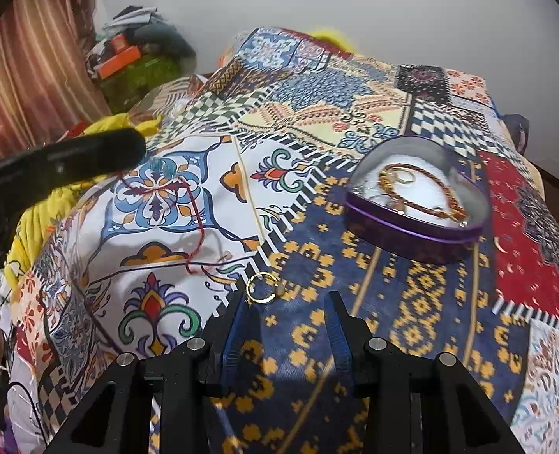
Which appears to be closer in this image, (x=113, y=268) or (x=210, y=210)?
(x=113, y=268)

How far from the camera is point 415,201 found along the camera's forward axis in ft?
0.454

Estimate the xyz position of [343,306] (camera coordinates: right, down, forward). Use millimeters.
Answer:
(28, 35, 100)

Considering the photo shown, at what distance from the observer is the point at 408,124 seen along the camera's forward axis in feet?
0.703

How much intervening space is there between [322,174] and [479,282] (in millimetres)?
149

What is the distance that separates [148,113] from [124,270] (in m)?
1.013

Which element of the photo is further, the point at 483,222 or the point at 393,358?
the point at 483,222

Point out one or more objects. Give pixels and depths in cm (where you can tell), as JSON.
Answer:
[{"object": "braided brown bracelet", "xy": [426, 199]}, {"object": "patchwork bedspread", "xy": [306, 98], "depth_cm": 25.9}, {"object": "bed", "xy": [426, 300], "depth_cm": 11.5}, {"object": "red string bracelet", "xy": [200, 226]}, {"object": "purple heart-shaped tin", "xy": [415, 224], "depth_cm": 12.0}, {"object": "gold ring", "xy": [263, 287]}]

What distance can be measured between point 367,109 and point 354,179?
0.453 ft

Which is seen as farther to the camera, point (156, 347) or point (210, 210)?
point (210, 210)

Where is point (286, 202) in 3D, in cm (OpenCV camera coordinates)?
(0.5, -1.9, 18.4)

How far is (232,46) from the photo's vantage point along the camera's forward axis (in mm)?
536

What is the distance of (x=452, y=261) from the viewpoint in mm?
126

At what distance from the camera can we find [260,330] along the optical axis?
12.4 cm

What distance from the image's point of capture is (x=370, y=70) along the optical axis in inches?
20.48

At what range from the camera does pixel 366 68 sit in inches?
20.46

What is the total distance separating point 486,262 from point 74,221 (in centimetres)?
31.9

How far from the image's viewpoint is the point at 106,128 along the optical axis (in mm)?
482
